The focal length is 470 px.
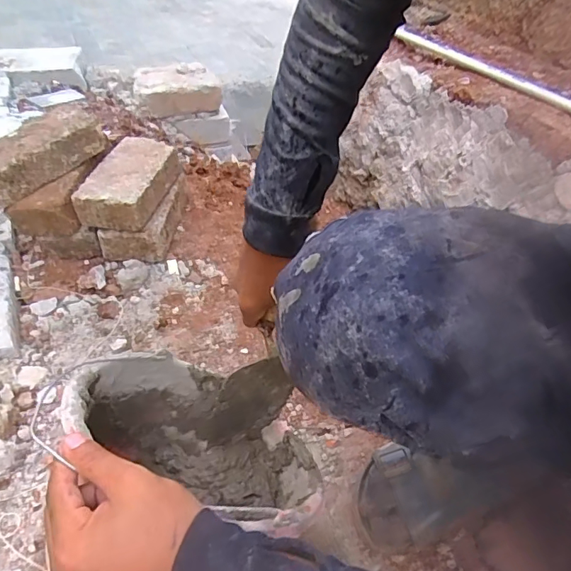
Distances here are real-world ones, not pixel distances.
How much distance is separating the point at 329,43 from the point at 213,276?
0.503 meters

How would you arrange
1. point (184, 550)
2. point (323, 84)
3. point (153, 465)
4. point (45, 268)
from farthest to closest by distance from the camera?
point (45, 268) → point (153, 465) → point (323, 84) → point (184, 550)

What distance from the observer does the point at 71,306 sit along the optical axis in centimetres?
73.1

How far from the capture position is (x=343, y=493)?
21.96 inches

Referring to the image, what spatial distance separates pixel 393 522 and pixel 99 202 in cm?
58.5

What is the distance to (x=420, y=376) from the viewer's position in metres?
0.208

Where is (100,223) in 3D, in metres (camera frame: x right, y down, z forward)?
(-0.289, -0.097, 0.728)

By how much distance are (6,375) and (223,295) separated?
320mm

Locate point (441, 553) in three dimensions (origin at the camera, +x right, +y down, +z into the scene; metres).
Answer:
(0.173, 0.299, 0.520)

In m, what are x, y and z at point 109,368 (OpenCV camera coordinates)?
(-0.160, 0.075, 0.425)

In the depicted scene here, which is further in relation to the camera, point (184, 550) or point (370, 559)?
point (370, 559)

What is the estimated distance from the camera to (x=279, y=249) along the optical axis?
391mm

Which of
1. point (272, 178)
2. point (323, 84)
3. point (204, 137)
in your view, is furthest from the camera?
point (204, 137)

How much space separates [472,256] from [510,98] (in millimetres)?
1245

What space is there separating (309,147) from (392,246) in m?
0.170

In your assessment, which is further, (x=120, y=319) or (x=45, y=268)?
(x=45, y=268)

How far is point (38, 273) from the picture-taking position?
0.783m

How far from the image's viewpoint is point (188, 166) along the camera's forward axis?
1269mm

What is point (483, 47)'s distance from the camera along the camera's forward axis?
1540 millimetres

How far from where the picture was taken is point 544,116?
1196 millimetres

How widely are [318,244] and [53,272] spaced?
2.198 ft

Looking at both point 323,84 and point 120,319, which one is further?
point 120,319

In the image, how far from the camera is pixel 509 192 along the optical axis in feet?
4.095
